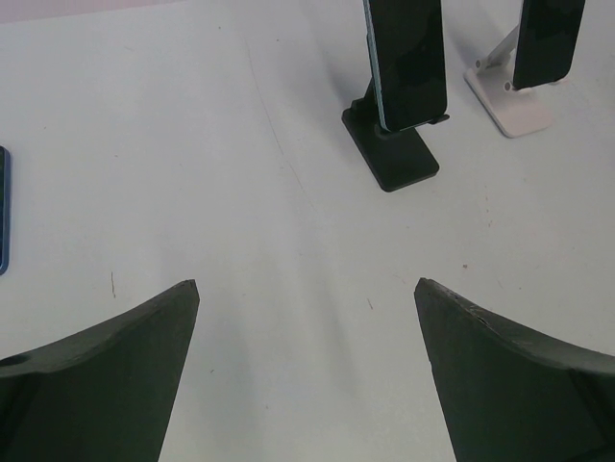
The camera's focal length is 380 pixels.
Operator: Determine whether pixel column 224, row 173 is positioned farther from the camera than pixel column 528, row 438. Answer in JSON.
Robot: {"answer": true}
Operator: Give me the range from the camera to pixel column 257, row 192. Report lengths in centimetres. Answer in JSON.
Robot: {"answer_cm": 39.2}
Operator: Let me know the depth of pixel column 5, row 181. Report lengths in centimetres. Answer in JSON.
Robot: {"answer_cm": 37.8}
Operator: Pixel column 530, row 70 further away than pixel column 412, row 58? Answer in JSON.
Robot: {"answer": true}
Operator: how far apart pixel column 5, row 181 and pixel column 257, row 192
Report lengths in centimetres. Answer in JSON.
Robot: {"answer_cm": 25.5}
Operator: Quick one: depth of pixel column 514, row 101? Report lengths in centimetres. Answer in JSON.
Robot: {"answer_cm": 45.4}
